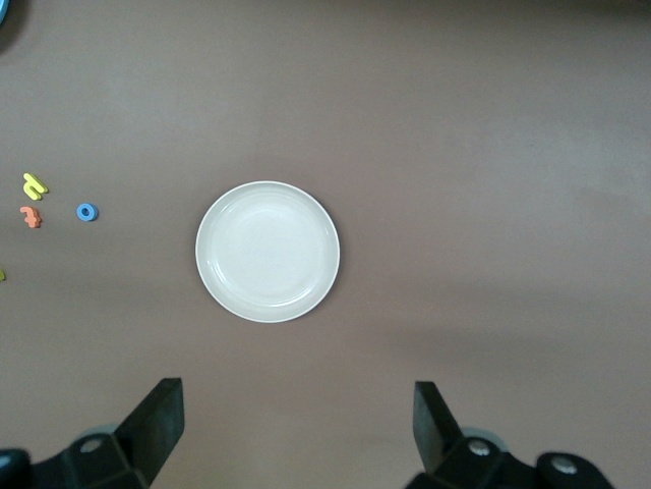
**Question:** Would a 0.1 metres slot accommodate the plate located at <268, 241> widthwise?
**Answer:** no

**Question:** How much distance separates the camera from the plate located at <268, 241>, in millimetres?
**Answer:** Depth: 557 millimetres.

